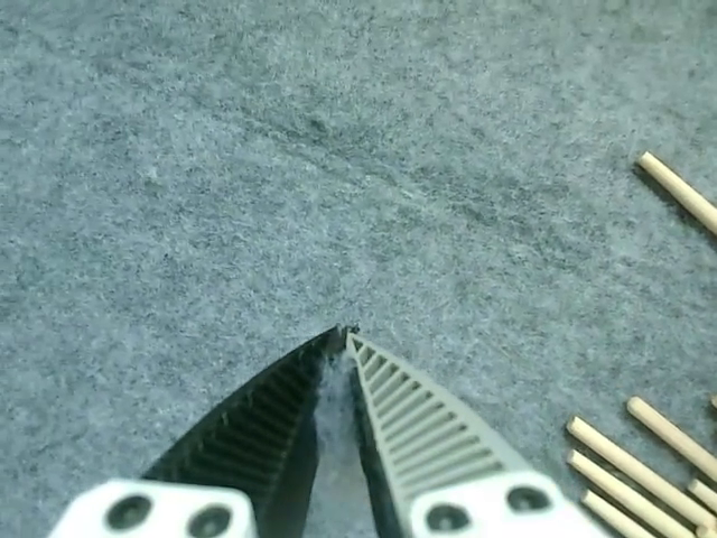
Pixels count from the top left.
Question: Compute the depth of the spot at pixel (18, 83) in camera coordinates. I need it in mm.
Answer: 181mm

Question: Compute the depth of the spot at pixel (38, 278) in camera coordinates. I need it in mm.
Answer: 174mm

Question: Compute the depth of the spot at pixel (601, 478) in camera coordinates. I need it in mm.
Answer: 155mm

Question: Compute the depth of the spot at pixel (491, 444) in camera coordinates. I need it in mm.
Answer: 89mm

